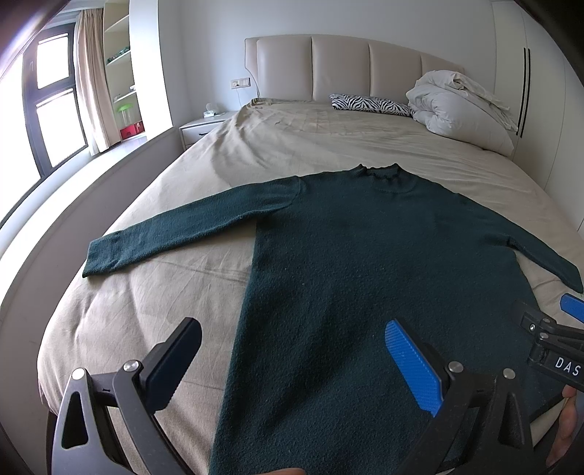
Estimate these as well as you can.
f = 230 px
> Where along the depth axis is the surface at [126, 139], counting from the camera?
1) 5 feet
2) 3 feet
1)
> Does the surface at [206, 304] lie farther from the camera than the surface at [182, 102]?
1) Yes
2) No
2)
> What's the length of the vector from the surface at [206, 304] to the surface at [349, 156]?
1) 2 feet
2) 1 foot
1)
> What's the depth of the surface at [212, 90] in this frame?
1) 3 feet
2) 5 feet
2)
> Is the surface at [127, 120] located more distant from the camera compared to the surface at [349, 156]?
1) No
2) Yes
2)
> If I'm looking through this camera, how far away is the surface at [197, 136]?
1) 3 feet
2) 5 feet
2)
